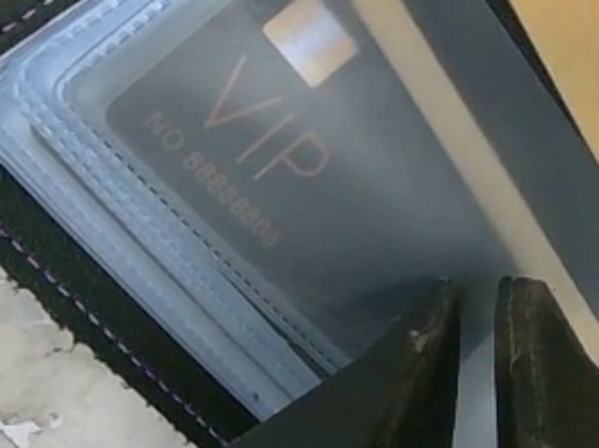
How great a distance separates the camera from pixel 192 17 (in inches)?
5.10

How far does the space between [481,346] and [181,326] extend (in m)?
0.045

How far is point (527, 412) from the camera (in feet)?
0.294

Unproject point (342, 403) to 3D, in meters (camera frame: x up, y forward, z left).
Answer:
(-0.017, 0.096, -0.004)

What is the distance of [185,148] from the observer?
0.445 ft

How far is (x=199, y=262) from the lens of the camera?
143 millimetres

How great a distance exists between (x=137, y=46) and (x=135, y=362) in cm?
4.7

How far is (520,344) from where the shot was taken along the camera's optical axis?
0.110m

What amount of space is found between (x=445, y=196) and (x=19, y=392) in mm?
69

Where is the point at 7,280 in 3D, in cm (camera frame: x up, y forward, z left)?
(-0.8, 15.2, 4.0)

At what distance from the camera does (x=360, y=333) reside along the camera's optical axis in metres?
0.150

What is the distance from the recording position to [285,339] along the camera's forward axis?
14.9 cm

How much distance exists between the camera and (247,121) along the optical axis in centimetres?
13.5

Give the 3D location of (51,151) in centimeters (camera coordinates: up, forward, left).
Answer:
(0.9, 13.5, 3.0)

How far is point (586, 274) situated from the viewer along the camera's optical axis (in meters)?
0.149

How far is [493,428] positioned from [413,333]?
5.5cm

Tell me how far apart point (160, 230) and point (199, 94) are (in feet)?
0.065
